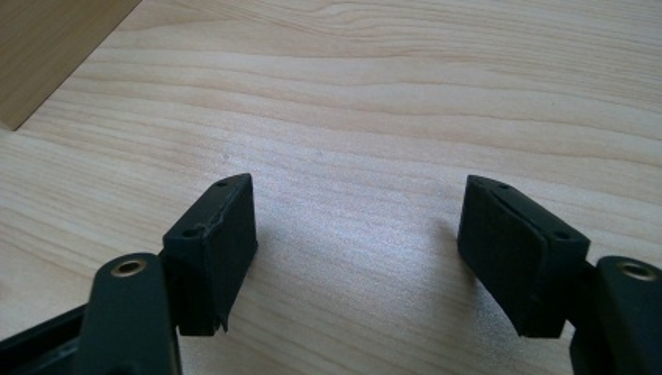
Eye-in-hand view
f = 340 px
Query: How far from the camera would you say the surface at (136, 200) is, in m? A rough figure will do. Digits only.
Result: 0.11
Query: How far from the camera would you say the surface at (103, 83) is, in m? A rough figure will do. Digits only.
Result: 0.14
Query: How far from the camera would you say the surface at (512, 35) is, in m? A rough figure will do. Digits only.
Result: 0.15
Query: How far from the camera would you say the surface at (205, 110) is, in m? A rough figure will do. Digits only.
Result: 0.13
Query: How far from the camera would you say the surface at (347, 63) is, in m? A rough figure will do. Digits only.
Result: 0.14
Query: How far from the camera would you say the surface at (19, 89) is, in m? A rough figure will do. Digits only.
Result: 0.12
